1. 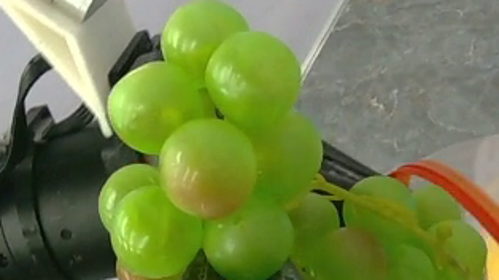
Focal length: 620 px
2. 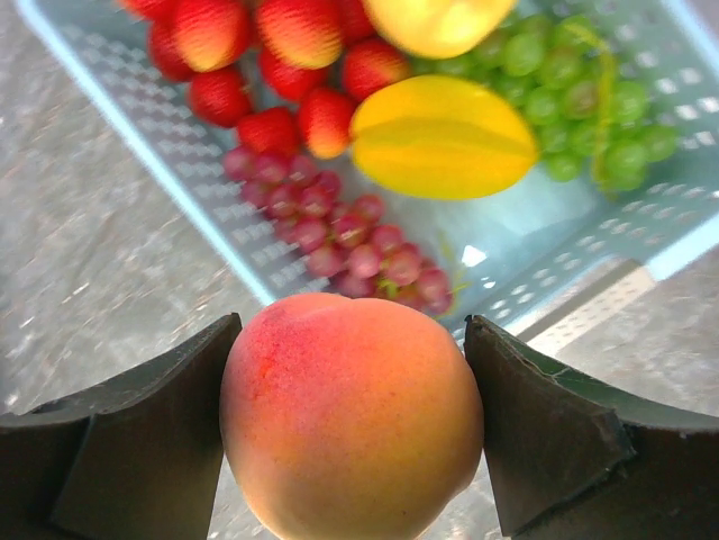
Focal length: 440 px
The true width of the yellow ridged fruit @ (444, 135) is 6.1 cm.
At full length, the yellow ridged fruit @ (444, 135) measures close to 9.4 cm.
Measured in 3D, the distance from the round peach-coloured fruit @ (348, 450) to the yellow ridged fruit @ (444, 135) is 16.9 cm.
